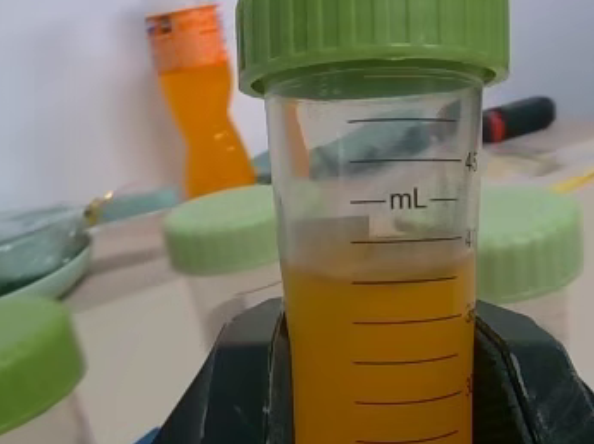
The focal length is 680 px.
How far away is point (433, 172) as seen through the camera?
8.0 cm

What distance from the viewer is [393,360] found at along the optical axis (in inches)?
3.16

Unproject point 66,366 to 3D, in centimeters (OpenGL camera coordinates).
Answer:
(-4.2, -2.6, -12.4)

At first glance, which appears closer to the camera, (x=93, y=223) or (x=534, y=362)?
(x=534, y=362)

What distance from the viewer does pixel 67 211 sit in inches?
20.39

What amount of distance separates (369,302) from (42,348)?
0.222ft

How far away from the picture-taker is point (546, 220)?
13.5cm

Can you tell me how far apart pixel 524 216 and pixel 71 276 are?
0.42 m

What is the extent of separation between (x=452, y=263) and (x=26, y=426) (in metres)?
0.08

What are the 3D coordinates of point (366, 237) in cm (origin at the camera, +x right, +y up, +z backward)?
(0.8, -0.2, -8.0)

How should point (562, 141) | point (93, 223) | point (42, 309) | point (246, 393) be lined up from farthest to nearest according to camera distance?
1. point (562, 141)
2. point (93, 223)
3. point (42, 309)
4. point (246, 393)

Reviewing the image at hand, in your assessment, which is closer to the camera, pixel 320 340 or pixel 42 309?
pixel 320 340

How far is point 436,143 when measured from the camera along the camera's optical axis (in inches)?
3.15

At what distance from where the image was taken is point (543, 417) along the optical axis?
66 millimetres

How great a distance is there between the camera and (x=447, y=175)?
0.265 ft

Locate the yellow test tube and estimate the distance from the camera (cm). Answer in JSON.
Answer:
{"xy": [380, 415], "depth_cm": 8.1}

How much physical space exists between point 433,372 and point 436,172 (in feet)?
0.08

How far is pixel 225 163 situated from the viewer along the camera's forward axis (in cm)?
61.5
